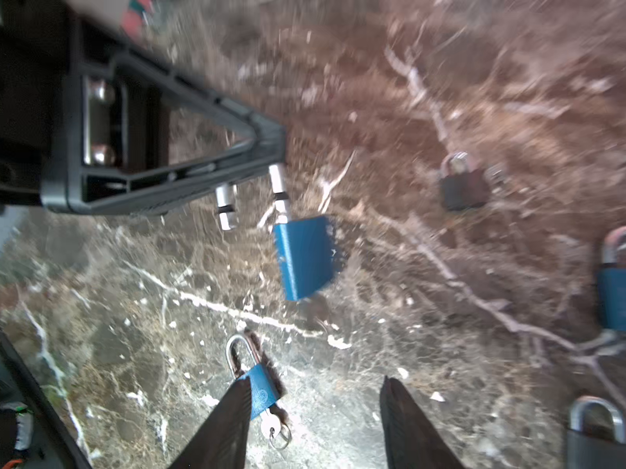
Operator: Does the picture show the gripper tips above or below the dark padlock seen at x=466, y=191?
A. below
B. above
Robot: A.
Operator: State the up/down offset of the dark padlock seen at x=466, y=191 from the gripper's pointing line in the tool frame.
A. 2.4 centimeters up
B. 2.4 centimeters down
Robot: A.
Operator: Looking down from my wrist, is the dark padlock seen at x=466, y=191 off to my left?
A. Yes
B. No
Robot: B.
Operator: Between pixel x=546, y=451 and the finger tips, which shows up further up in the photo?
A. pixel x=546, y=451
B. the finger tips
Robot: B.
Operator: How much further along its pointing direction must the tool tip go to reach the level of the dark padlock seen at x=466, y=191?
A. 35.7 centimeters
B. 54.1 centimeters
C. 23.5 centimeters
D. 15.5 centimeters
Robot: D.
